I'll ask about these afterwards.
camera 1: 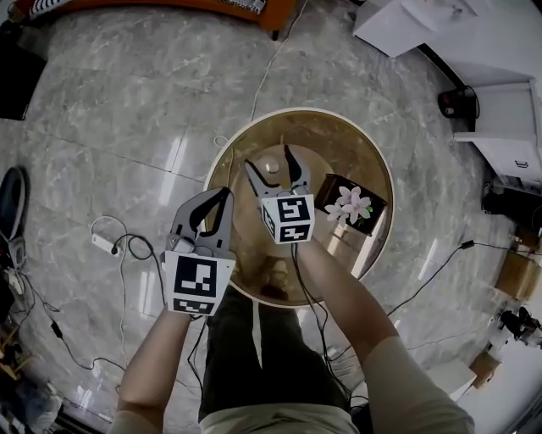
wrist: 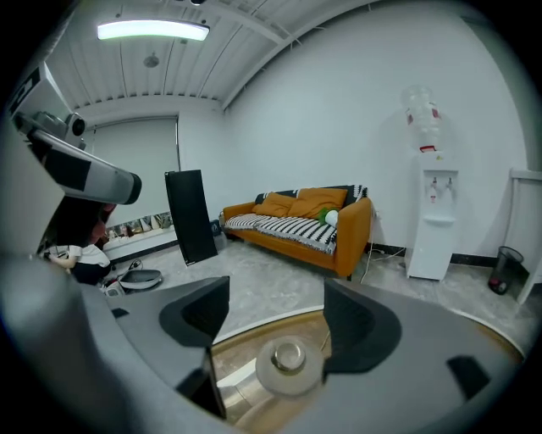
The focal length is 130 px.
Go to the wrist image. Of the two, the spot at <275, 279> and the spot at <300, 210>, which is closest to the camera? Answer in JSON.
{"value": "spot at <275, 279>"}
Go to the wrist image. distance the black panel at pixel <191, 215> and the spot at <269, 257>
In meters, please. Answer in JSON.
{"value_m": 1.02}
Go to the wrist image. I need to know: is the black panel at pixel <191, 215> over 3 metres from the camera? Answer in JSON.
{"value": false}
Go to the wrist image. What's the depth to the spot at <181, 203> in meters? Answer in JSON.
{"value_m": 1.27}
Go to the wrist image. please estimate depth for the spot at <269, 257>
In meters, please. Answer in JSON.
{"value_m": 1.39}
